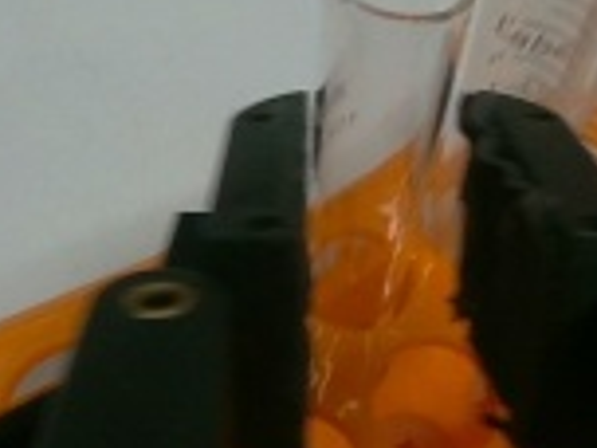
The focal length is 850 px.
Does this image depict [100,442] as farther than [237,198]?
No

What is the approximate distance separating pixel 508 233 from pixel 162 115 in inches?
5.51

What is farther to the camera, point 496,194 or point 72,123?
point 72,123

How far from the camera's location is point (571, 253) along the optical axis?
0.074 m

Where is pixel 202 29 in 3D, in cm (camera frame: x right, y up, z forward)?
(-2.6, 5.2, 22.5)

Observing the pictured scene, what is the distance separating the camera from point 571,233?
0.241ft

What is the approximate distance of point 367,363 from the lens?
0.111m

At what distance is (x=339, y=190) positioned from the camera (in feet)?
0.306

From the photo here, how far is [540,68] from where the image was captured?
84mm

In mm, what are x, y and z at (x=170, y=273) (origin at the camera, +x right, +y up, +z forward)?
(-11, -4, 75)

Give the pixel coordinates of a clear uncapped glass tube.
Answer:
(386,60)

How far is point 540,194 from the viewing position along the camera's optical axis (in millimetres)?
79

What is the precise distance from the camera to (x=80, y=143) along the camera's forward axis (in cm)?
20.3

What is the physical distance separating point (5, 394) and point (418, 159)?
68 millimetres

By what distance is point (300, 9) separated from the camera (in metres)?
0.231

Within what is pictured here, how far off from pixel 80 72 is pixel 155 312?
0.514ft

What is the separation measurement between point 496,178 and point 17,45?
0.167 meters

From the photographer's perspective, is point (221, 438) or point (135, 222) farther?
point (135, 222)
